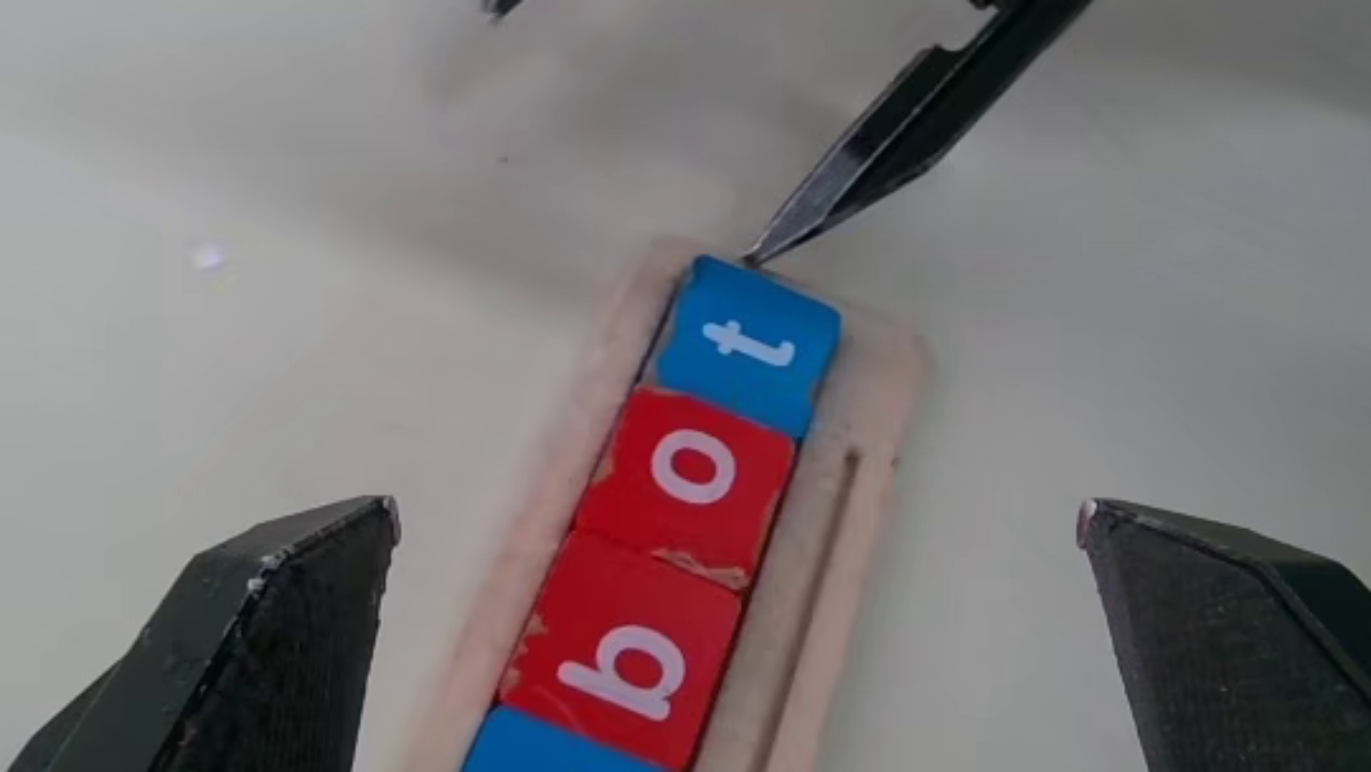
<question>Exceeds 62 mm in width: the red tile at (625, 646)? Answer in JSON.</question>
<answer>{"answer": false}</answer>
